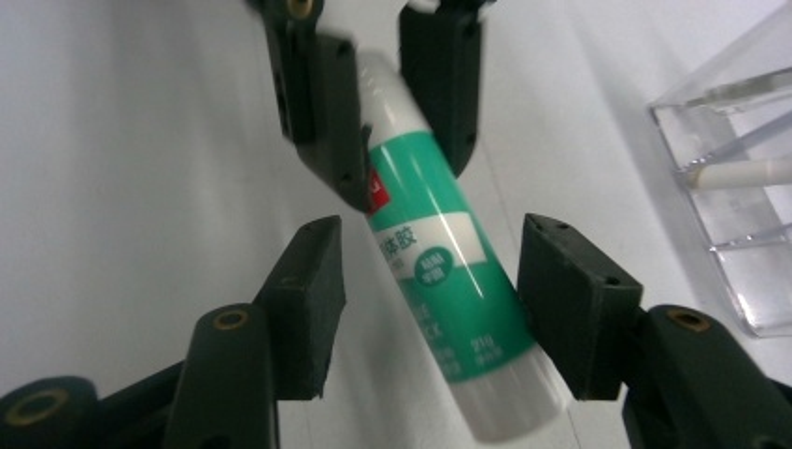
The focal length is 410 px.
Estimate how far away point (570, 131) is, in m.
0.199
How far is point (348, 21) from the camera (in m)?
0.187
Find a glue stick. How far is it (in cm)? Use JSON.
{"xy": [510, 391], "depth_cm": 8.4}
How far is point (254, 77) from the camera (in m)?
0.164
